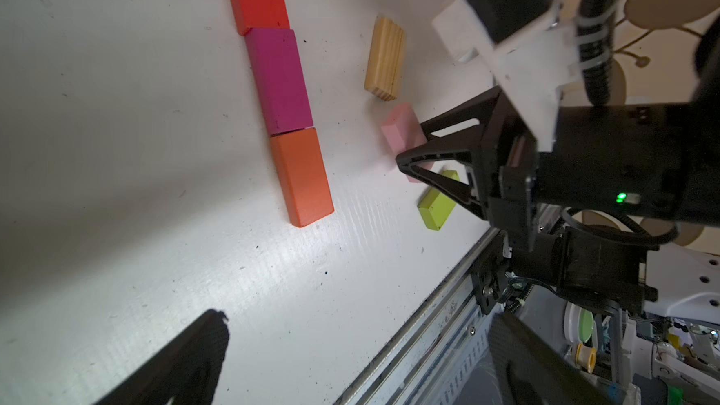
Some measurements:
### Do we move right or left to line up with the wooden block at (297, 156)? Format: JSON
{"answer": "left"}

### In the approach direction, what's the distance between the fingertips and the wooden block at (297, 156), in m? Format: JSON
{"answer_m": 0.103}

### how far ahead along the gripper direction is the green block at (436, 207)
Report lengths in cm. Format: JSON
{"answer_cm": 16.7}

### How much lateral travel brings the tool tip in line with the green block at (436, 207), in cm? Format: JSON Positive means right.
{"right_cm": 7.7}

